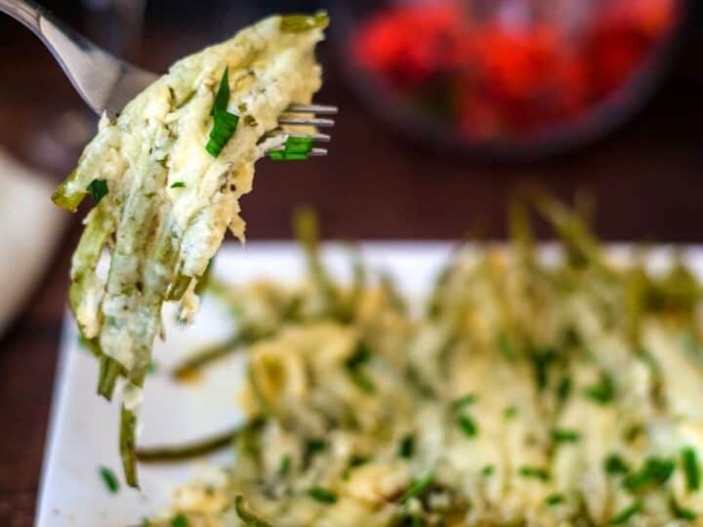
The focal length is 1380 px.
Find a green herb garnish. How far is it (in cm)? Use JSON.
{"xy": [222, 118], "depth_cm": 35.7}
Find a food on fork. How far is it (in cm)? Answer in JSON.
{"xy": [178, 188], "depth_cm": 35.7}
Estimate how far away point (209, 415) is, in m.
0.472
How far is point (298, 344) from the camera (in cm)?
48.3
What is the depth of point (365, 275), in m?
0.528
